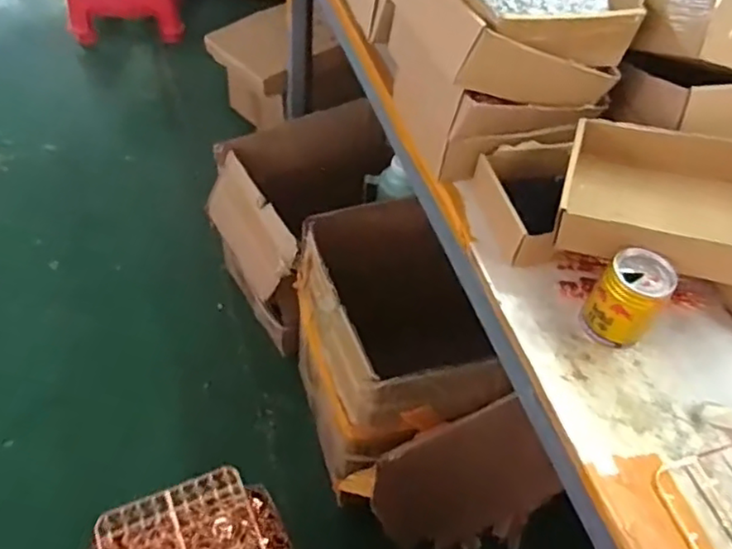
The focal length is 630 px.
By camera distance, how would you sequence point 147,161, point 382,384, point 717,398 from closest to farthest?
point 717,398, point 382,384, point 147,161

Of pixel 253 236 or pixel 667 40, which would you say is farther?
pixel 253 236

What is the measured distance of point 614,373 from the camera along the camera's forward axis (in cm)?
62.4

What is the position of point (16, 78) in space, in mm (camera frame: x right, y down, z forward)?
(-1033, -580, 1842)

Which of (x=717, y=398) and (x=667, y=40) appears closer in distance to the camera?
(x=717, y=398)

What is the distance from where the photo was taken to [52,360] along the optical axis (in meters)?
1.31

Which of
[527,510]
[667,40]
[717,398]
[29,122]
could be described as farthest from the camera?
[29,122]

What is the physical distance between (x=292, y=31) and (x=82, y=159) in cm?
65.0

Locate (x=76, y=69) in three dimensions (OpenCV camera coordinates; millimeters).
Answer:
(-848, -602, 1829)

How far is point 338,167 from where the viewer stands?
4.488 feet

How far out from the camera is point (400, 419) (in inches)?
35.91

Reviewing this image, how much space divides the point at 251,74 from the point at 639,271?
133.9cm

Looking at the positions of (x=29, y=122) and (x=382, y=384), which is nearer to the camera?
(x=382, y=384)

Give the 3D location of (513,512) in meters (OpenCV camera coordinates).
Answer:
(0.270, 0.435, 1.152)

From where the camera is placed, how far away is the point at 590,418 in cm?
59.1

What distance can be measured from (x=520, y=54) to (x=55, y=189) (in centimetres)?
128.1

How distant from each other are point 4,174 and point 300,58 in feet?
2.66

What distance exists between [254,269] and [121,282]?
386 millimetres

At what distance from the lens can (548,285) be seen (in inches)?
26.90

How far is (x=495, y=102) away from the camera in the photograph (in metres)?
0.71

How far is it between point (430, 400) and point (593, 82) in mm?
470

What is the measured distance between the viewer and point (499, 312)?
26.18 inches

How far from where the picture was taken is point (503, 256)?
2.320 feet
